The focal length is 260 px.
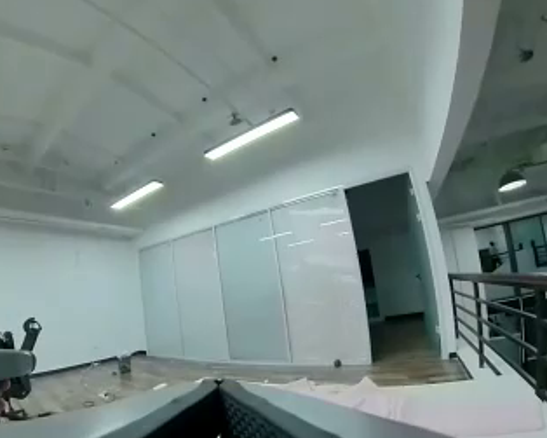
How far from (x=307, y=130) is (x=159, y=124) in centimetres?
226.8

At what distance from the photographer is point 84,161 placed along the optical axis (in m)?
3.960

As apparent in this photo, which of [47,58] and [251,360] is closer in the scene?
[47,58]

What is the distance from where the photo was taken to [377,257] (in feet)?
19.967

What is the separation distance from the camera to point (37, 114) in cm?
269.3

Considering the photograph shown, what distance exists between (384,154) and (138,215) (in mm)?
5010

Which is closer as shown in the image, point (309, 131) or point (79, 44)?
point (79, 44)

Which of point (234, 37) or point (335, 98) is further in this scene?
point (335, 98)

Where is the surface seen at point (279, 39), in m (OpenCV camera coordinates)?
(0.134, -2.069, 2.803)

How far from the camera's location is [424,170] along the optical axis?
3.259m

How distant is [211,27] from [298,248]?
3.008 m

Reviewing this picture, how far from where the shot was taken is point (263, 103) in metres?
3.706

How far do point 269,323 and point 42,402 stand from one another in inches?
131.98

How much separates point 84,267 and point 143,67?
382.5cm

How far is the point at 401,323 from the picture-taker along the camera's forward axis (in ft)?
16.872

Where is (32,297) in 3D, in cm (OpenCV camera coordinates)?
(-409.2, 123.9, 313.3)

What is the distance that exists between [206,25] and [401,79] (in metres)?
2.260

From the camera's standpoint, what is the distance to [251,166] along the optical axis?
4368 mm

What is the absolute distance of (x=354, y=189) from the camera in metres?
3.807

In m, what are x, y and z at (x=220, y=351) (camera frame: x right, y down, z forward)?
(-0.853, 2.250, 3.984)

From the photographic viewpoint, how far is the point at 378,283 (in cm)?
596.3
